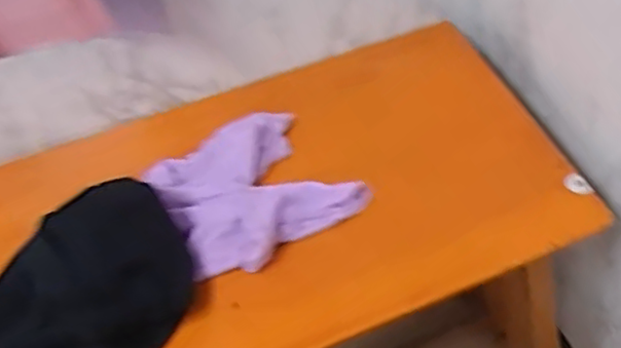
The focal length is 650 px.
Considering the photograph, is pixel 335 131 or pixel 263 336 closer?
pixel 263 336

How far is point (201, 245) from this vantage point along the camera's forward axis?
0.936 metres

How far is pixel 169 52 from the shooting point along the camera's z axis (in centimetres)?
116.5

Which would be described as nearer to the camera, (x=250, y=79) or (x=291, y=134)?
(x=291, y=134)

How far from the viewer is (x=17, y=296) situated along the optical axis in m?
0.943

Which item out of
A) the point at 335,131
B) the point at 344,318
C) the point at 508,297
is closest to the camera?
the point at 344,318

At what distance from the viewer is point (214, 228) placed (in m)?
0.954

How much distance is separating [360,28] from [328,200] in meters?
0.412

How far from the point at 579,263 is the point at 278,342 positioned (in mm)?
718

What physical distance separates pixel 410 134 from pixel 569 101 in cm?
26.1

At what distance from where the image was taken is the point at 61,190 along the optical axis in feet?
3.870

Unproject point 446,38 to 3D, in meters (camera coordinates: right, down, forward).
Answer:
(0.254, -0.250, 1.203)

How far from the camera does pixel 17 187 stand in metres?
1.203

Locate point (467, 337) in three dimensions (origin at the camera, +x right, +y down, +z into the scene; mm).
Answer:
(352, 370, 1412)

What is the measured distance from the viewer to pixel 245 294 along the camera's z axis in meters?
0.912

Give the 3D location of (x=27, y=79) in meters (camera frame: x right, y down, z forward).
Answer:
(-0.402, -0.134, 1.135)

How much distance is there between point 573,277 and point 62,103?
986 mm

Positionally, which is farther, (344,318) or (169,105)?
(169,105)

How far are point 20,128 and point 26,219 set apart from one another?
0.476 ft

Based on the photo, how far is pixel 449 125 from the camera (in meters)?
1.063

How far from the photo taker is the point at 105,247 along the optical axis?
0.888 metres

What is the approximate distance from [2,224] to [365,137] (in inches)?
22.10

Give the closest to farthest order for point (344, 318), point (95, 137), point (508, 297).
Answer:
1. point (344, 318)
2. point (95, 137)
3. point (508, 297)
